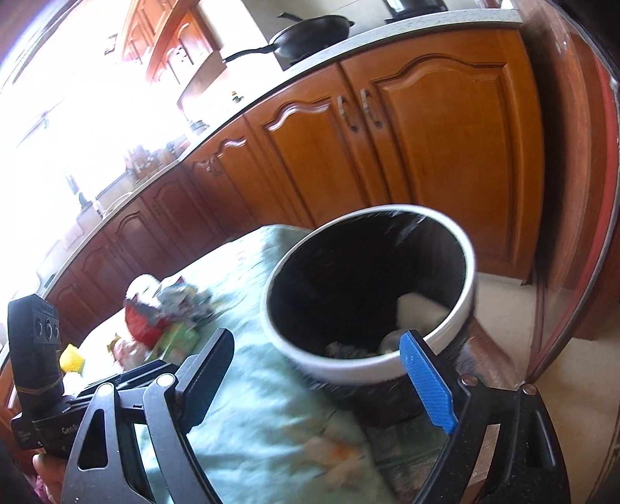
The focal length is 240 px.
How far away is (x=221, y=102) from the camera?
1447mm

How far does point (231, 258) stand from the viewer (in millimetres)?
391

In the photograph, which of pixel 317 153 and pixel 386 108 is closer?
pixel 386 108

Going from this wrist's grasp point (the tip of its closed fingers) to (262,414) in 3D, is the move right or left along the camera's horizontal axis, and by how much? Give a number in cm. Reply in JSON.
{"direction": "left", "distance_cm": 4.3}

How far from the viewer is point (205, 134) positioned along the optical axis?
3.142ft

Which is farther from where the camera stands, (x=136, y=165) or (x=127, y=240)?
(x=136, y=165)

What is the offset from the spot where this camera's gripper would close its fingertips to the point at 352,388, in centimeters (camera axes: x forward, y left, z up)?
(2.9, -2.6, -5.4)

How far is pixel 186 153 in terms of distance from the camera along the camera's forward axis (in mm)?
1204

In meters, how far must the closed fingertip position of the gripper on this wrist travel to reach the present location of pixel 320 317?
0.16

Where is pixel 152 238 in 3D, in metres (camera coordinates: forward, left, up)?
(1.320, 1.086, 0.181)

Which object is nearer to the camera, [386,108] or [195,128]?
[386,108]

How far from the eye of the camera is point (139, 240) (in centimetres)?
125.9

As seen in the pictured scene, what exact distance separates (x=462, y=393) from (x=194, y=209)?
173.9cm

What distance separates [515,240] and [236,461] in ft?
2.43

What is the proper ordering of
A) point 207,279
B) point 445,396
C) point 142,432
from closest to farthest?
point 445,396 → point 142,432 → point 207,279

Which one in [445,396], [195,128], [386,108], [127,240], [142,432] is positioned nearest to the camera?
[445,396]

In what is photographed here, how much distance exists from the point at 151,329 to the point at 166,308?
0.04 meters

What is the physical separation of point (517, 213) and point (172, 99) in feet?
7.16

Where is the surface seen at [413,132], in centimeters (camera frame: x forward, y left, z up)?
(48.0, -23.9, 32.5)

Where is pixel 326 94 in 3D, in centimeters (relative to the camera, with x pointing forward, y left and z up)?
(52.0, -3.2, 46.1)

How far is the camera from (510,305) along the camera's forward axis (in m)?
0.54

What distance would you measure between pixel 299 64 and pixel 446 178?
495mm

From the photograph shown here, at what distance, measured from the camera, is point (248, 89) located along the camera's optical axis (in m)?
0.97

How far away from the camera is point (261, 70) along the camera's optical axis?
0.83 meters

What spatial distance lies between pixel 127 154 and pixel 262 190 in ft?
4.50

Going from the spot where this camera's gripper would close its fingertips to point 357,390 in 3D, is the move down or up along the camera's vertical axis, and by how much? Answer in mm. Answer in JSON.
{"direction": "down", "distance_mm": 56}

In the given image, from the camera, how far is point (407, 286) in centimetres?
31.4
